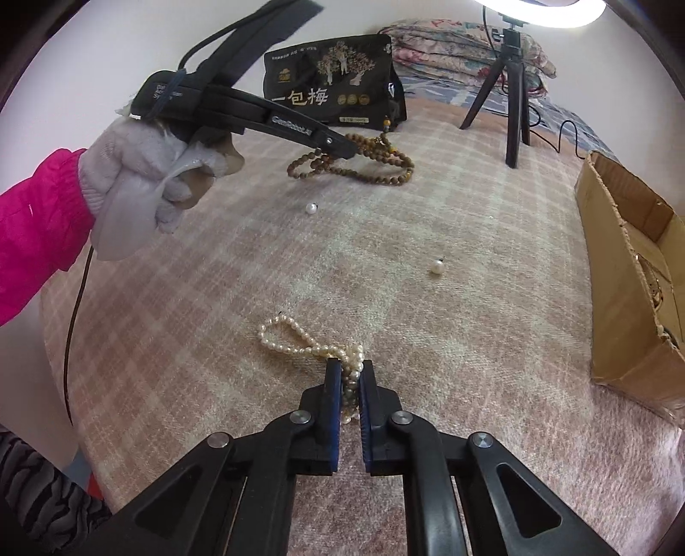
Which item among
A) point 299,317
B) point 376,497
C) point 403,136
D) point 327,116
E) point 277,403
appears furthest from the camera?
point 327,116

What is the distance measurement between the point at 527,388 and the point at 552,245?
0.413 feet

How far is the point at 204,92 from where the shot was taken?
88mm

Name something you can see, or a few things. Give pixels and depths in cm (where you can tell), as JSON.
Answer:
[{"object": "blanket", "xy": [471, 342], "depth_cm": 12.9}, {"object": "cardboard box", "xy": [633, 273]}, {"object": "pearl strand", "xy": [299, 342]}]

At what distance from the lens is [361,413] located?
0.088m

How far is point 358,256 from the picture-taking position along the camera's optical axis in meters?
0.172

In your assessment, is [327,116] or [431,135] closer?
[431,135]

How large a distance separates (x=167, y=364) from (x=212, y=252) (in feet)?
0.322

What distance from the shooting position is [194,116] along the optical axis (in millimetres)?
95

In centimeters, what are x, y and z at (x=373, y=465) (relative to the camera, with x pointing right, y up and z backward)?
(0.8, -4.9, -6.6)

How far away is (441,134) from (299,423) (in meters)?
0.375

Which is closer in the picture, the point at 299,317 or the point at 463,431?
the point at 463,431

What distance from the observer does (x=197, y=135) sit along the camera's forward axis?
0.115 metres

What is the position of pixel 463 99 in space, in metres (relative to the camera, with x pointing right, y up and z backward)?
(0.324, 0.543, -0.515)

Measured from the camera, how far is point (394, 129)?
0.314 metres

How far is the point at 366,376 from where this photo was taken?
0.352 ft

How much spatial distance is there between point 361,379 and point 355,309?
51 mm

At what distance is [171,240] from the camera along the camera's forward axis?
8.61 inches
